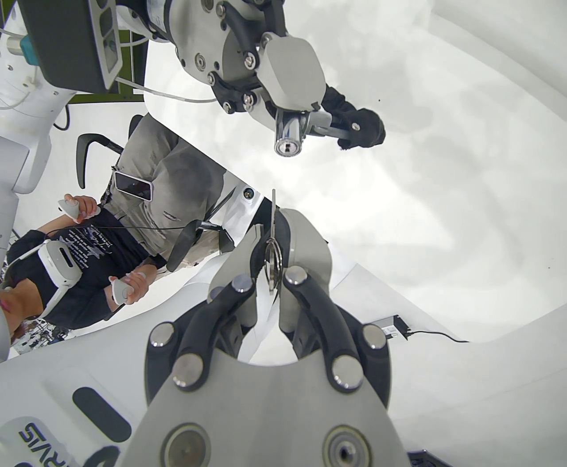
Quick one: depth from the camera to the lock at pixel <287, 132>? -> Roughly 13.3 cm
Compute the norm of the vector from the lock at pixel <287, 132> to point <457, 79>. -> Roughly 31.7 cm
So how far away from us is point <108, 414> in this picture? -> Roughly 18.8 cm
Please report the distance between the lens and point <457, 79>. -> Roughly 26.7 cm
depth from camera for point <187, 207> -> Roughly 73.3 cm
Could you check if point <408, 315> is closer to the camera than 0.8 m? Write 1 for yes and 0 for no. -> 0
